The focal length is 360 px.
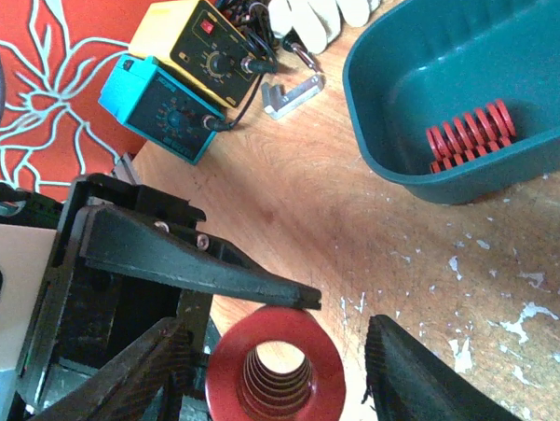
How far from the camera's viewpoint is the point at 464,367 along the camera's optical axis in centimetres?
22.5

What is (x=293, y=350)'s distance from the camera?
30.2 centimetres

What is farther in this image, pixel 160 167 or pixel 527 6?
pixel 160 167

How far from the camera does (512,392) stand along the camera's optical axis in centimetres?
20.7

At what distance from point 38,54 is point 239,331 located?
624mm

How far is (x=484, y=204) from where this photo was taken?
254 millimetres

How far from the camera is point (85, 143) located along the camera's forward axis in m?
0.621

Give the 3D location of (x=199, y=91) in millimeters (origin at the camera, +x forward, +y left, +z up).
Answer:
(472, 105, 155)

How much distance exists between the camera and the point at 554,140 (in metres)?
0.185

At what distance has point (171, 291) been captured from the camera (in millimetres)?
159

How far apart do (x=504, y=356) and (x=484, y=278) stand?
47mm

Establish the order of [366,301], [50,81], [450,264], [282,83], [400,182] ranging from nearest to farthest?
[400,182] < [450,264] < [366,301] < [282,83] < [50,81]

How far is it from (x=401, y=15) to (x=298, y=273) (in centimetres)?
23.0

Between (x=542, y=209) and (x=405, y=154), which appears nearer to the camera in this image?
(x=542, y=209)

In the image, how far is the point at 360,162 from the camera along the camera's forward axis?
1.093ft

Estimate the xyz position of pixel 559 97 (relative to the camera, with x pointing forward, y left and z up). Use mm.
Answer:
(248, -191, 77)

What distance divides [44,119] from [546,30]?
65.3 centimetres

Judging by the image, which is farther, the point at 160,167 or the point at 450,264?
the point at 160,167

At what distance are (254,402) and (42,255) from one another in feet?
0.337

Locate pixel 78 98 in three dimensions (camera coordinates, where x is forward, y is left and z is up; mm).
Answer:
(582, 330, 184)

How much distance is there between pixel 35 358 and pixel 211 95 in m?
0.403

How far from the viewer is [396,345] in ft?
0.241

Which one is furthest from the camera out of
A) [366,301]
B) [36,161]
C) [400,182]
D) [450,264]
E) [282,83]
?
[36,161]
